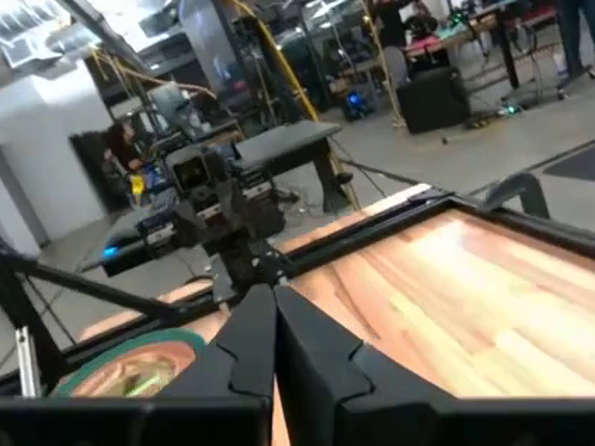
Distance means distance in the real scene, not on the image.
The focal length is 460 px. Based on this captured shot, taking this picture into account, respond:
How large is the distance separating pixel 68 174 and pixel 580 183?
467.1 cm

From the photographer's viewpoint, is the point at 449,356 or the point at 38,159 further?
the point at 38,159

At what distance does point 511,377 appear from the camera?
16.60 inches

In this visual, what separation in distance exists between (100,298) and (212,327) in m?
0.191

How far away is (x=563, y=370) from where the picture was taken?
413mm

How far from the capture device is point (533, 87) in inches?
169.75

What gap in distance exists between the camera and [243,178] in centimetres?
59.8

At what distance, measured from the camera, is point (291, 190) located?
12.385ft

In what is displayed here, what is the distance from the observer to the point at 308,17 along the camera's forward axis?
4901 mm

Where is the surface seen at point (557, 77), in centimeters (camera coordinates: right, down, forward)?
(226.8, -128.2, 434.2)

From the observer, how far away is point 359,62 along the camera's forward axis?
5.095 m

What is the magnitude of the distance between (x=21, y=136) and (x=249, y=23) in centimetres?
436.2

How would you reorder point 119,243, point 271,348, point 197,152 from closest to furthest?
1. point 271,348
2. point 197,152
3. point 119,243

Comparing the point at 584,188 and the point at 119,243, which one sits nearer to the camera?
the point at 119,243

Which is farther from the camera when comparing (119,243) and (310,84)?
(310,84)

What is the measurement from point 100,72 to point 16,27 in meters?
1.030

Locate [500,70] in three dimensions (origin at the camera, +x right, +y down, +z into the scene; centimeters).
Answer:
(191.8, -146.2, 465.5)

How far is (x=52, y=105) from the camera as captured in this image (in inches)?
185.08

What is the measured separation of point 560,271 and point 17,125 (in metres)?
5.349

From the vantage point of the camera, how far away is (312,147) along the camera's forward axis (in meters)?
1.190

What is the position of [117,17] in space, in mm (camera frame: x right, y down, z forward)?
(-1761, -2012, 4239)

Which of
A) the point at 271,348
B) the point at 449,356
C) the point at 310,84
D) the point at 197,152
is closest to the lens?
the point at 271,348

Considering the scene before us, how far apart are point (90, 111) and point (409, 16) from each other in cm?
352.6
